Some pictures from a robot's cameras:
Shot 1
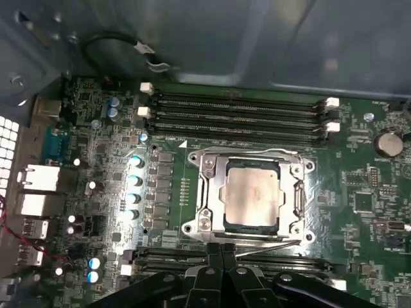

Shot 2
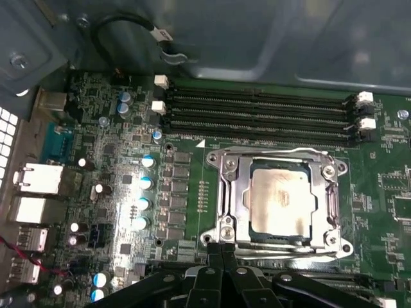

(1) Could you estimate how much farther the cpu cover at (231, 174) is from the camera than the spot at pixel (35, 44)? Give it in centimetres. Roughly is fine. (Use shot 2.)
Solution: 5 centimeters
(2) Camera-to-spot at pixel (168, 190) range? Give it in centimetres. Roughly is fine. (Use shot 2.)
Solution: 18 centimeters
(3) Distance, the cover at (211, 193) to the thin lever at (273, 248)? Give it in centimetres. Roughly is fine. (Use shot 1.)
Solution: 6 centimeters
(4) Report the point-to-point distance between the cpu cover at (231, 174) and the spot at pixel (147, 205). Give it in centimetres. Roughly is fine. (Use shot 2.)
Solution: 6 centimeters
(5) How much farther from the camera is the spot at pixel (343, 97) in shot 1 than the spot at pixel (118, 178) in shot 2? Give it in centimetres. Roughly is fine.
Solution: 4 centimeters
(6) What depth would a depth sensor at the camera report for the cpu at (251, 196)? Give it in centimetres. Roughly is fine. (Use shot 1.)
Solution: 19 centimeters
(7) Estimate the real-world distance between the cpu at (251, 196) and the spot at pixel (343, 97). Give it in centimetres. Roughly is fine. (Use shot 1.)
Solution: 12 centimeters
